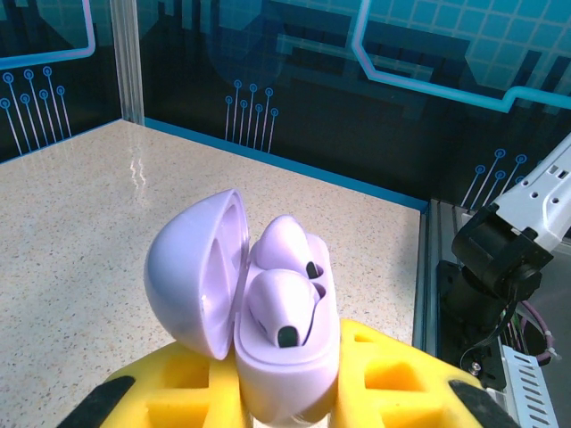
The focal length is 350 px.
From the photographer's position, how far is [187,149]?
0.739 metres

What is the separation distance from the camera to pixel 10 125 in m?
0.610

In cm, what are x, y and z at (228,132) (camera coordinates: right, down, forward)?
(-13.2, -19.0, 81.2)

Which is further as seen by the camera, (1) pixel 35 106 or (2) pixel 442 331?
(1) pixel 35 106

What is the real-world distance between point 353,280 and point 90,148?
56.3cm

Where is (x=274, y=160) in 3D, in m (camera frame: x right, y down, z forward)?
(-0.025, -0.119, 0.778)

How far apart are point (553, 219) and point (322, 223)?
1.050 ft

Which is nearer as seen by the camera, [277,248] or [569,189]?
[277,248]

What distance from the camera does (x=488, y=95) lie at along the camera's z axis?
598mm

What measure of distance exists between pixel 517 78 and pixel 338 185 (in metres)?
0.351

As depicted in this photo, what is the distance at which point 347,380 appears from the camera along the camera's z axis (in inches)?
2.40

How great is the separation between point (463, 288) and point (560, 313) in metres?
0.203

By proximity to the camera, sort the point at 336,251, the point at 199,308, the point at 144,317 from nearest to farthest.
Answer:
the point at 199,308, the point at 144,317, the point at 336,251

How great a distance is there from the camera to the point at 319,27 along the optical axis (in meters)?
0.637

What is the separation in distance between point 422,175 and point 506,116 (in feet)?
0.572

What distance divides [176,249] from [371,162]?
704mm

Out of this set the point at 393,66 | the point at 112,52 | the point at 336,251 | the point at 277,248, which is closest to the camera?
the point at 277,248

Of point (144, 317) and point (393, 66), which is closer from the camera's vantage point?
point (144, 317)

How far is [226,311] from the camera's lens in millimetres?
68

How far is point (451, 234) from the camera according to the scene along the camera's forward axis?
61.8 cm

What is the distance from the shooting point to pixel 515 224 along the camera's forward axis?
0.357 meters

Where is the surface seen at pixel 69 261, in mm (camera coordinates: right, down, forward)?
(-271, 61, 432)

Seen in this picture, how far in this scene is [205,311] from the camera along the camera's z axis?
0.062 m
